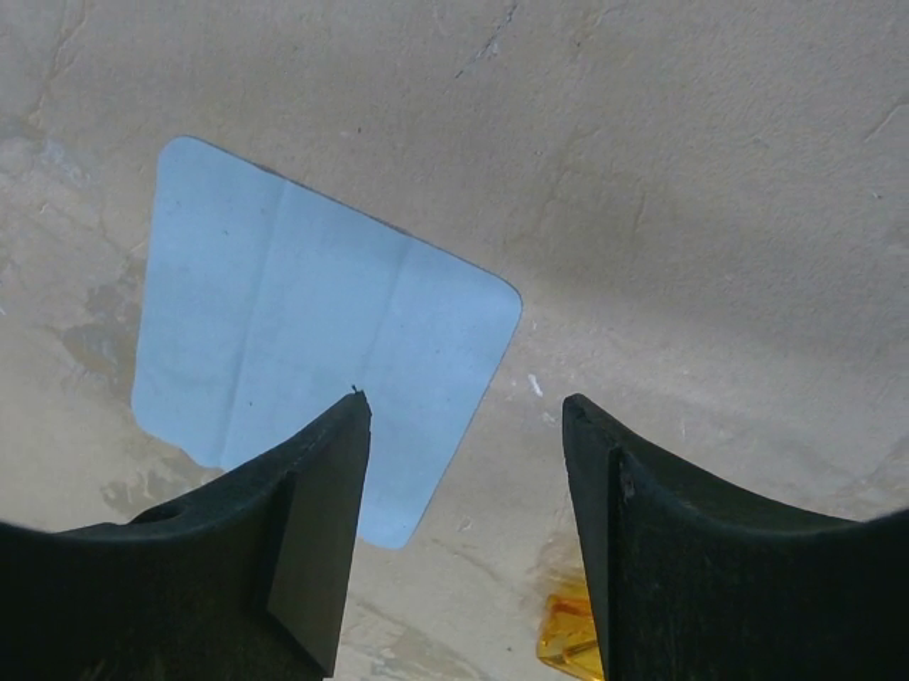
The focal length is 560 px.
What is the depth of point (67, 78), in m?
0.193
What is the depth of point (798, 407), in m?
0.183
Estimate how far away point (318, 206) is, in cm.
19.1
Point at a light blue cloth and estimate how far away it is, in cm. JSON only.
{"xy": [286, 298], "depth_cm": 20.8}
